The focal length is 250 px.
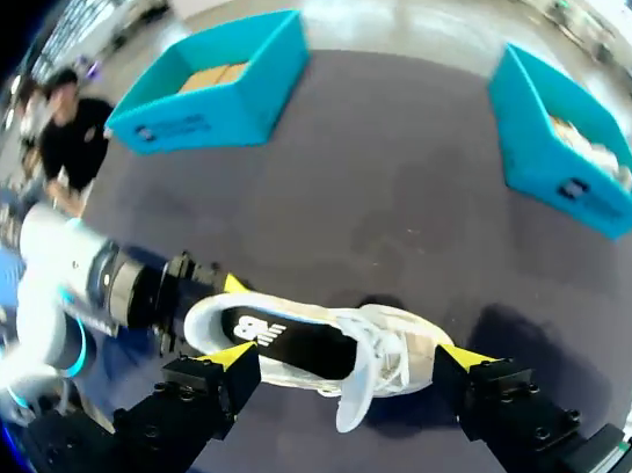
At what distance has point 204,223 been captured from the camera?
0.363m

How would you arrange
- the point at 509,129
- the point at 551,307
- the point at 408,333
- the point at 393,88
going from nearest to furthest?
the point at 408,333 < the point at 551,307 < the point at 509,129 < the point at 393,88

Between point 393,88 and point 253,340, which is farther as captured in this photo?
point 393,88

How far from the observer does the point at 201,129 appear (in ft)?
1.186

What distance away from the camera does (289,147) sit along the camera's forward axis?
0.379 m

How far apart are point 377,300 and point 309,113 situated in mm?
334

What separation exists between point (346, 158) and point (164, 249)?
0.336 meters

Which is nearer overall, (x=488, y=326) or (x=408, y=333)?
(x=408, y=333)

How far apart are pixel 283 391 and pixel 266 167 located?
0.327m

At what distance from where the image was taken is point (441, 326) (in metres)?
0.265

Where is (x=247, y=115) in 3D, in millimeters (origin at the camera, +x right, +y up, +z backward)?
(-105, 179, -320)

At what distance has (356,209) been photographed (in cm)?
32.9

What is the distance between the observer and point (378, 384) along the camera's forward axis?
17.9cm

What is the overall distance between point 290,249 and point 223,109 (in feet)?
0.766

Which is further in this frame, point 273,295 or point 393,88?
point 393,88

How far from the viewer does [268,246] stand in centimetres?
33.2

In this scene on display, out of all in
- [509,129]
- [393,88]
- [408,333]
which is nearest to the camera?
[408,333]

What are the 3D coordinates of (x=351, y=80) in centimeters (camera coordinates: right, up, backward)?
(6.1, 31.7, -41.7)

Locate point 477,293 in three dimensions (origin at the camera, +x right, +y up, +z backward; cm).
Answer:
(21.4, -7.4, -26.8)

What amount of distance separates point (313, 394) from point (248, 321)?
12.6 cm

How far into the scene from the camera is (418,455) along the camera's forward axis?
8.29 inches

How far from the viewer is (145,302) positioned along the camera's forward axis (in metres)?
0.201

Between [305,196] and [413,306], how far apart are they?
210mm
